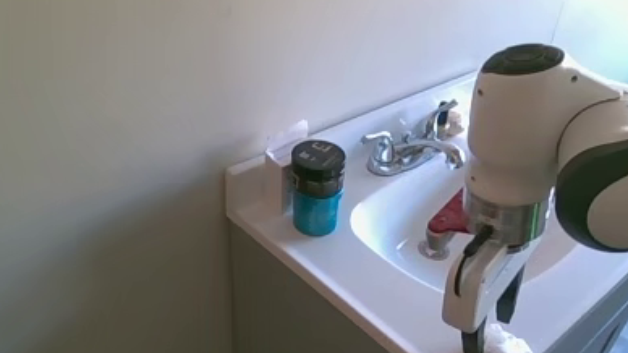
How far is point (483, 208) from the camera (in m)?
0.608
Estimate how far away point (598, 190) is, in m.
0.483
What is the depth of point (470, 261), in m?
0.599
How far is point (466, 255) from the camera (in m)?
0.591
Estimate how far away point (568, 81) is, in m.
0.538
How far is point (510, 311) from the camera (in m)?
0.778
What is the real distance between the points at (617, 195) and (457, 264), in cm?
17.6
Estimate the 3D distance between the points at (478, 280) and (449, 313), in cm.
5.2
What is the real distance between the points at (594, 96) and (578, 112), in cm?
1.9
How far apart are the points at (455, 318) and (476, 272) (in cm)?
5.6
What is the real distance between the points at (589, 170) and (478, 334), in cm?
25.5
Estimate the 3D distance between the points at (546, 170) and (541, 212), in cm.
4.6
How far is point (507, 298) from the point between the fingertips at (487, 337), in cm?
5.3
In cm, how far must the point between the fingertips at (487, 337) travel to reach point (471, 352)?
5.6
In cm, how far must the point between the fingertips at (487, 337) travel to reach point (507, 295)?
5.6
